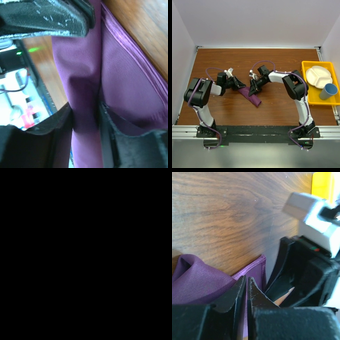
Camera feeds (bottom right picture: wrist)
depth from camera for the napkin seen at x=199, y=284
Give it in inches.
3.6
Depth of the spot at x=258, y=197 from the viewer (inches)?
7.6
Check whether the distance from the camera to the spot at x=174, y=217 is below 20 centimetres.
Yes.
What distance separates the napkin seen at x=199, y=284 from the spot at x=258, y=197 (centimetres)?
14.9
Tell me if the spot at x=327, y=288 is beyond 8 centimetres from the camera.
Yes.
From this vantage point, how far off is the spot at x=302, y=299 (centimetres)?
16.3
